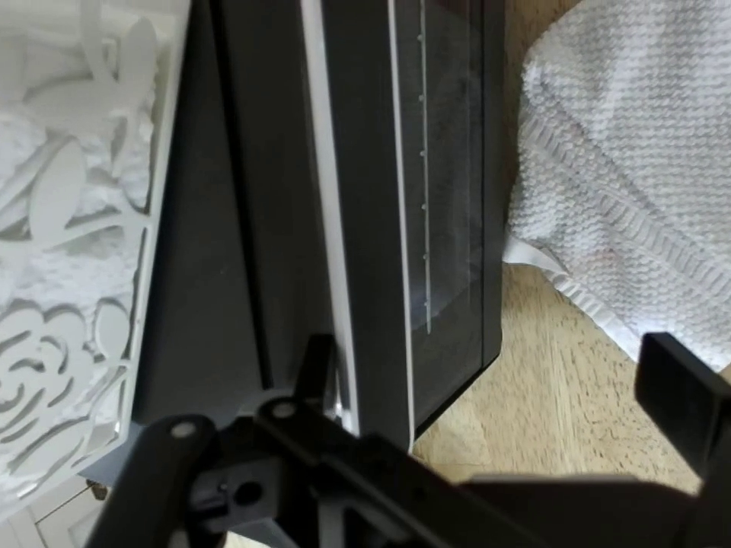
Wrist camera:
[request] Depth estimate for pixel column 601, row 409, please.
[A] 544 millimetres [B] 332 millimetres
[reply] [B] 332 millimetres
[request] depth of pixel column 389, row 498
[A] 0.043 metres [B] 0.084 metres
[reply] [B] 0.084 metres
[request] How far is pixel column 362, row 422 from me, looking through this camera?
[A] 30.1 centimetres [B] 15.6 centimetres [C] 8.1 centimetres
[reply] [B] 15.6 centimetres
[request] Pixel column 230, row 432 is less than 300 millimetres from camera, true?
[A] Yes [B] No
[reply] [A] Yes
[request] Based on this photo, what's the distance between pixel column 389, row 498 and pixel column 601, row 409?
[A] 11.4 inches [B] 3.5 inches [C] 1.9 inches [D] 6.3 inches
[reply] [A] 11.4 inches
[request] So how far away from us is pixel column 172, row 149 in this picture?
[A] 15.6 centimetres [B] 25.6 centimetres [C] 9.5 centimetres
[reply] [A] 15.6 centimetres
